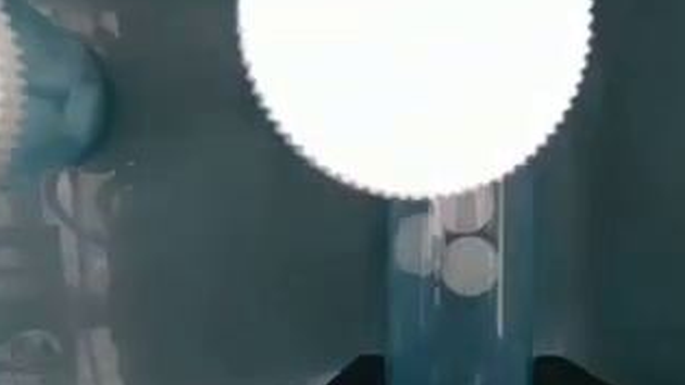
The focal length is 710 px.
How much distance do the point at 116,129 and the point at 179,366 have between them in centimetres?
3.8

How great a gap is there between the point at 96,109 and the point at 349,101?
6.0 centimetres

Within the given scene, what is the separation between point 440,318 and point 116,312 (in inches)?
2.05

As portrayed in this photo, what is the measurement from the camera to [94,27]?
106mm

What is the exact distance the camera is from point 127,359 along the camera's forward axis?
0.112 m

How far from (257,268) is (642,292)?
0.059m

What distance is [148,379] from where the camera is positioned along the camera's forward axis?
0.112 meters

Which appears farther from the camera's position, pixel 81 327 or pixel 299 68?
pixel 81 327

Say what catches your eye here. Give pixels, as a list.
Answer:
- clear bottle (455, 325)

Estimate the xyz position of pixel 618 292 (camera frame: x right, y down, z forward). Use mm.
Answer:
(42, 15, 104)

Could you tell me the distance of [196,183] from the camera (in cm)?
11.0

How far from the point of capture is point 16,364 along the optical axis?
0.109 metres

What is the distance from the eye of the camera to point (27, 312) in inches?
4.27

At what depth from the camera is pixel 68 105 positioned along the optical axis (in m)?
0.090

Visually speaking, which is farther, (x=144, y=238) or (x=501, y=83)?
(x=144, y=238)

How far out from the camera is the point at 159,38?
0.107 m

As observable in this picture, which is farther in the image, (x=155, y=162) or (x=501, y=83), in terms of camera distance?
(x=155, y=162)

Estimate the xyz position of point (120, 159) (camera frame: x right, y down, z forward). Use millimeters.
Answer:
(-33, -5, 108)
